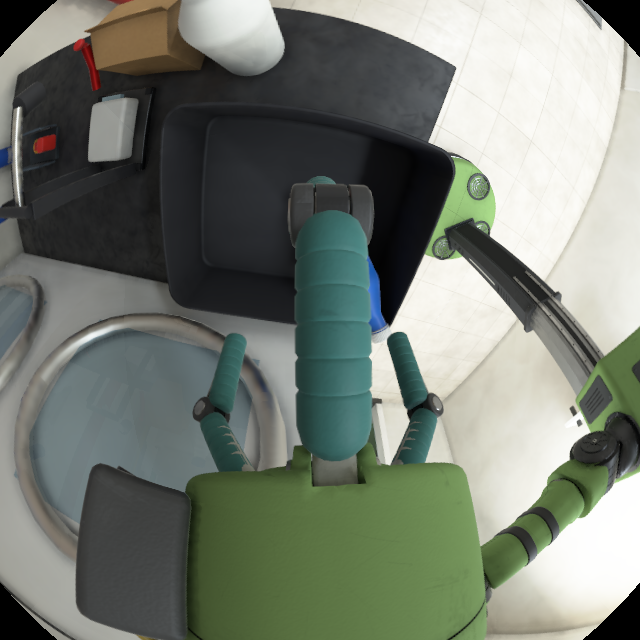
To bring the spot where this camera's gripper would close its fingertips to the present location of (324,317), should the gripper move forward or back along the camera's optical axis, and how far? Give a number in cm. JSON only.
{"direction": "back", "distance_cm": 9.1}

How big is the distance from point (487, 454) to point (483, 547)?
2.18 metres

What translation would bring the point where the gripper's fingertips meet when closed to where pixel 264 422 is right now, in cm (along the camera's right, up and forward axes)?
(-7.3, -14.6, 17.6)

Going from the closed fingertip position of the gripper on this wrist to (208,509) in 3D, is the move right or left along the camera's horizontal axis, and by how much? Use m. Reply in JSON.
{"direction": "left", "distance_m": 0.020}

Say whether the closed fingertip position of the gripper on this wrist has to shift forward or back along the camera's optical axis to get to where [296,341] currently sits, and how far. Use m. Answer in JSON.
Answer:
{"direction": "back", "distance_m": 0.088}

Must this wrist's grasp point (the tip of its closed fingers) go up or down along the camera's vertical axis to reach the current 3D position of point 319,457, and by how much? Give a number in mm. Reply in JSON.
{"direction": "down", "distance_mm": 34}

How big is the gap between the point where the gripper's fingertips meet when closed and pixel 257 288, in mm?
326

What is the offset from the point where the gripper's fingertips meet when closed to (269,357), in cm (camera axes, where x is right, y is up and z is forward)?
(-8.5, -7.4, 28.7)

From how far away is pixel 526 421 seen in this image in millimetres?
1385

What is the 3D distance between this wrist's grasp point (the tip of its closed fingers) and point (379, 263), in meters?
0.37

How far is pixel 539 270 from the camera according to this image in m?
1.41

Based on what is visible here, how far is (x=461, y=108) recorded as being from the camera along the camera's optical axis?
80.8 cm

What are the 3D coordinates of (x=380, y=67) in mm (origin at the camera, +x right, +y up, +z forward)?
(94, 393, 237)

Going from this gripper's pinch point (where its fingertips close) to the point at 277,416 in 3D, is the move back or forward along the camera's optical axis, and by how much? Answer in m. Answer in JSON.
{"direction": "forward", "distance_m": 0.186}

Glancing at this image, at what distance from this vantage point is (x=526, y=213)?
1144 mm

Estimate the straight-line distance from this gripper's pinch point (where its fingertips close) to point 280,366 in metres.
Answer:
0.30

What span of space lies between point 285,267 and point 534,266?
1.98 metres

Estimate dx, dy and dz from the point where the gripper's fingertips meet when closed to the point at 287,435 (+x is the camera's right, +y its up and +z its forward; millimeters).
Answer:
(-44, -170, 189)

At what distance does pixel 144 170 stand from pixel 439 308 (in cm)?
179.3

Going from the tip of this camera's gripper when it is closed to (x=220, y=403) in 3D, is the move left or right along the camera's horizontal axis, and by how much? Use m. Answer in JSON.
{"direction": "left", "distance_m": 0.047}
